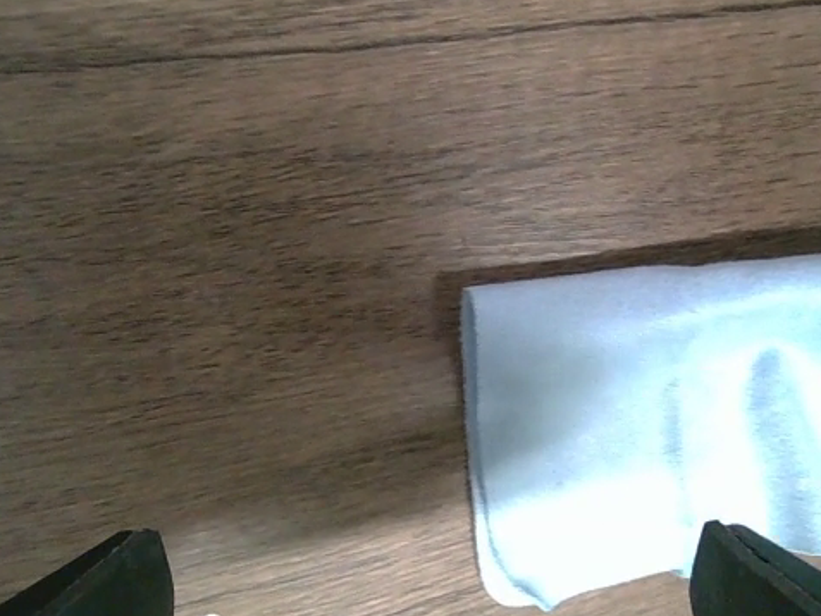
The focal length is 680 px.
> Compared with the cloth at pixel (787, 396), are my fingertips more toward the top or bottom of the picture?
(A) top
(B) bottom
(B) bottom
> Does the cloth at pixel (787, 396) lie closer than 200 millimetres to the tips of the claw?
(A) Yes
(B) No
(A) Yes
